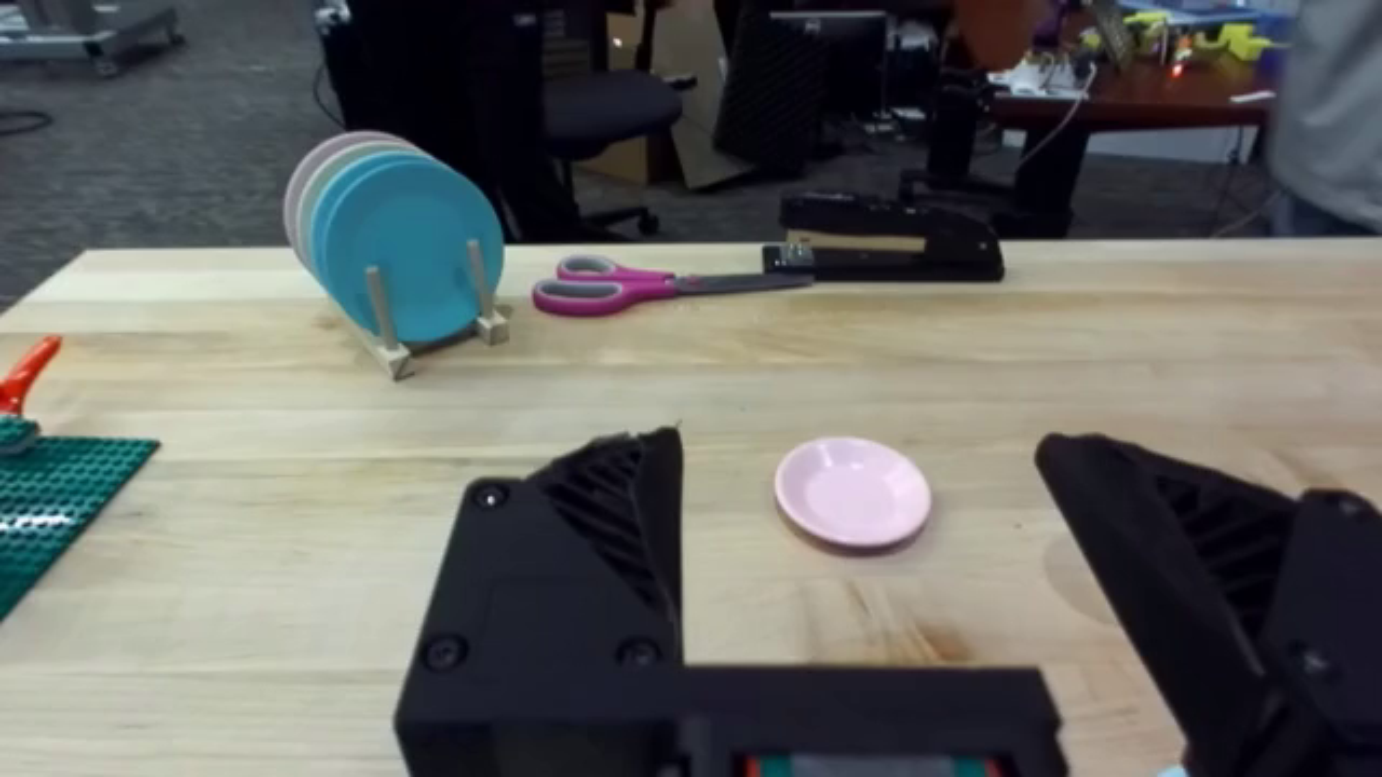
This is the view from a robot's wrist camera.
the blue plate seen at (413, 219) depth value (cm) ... 49.0
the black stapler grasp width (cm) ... 6.0
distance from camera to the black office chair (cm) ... 199.6
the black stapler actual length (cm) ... 15.9
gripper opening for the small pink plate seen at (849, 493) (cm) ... 7.9
